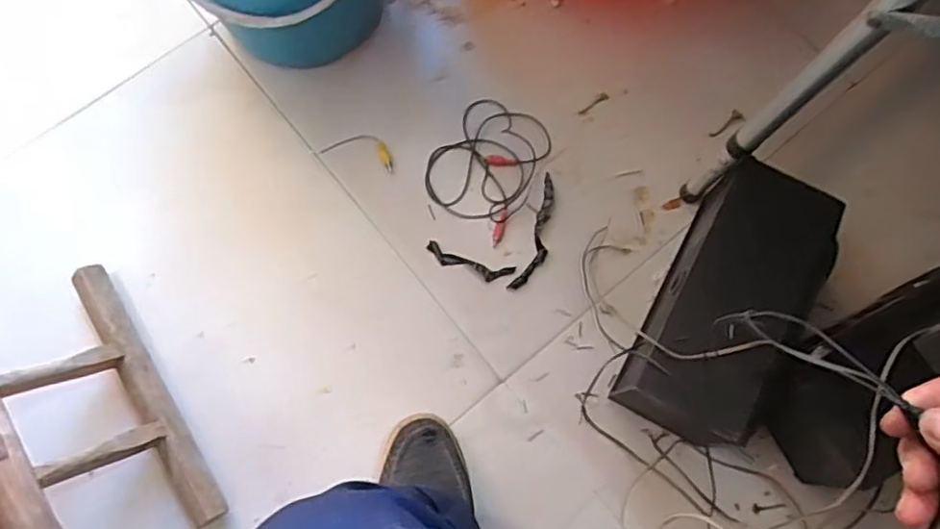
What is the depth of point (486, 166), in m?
0.806
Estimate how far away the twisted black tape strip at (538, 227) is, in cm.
79.7
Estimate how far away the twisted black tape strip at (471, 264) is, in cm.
77.7
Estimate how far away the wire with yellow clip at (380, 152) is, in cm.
81.8
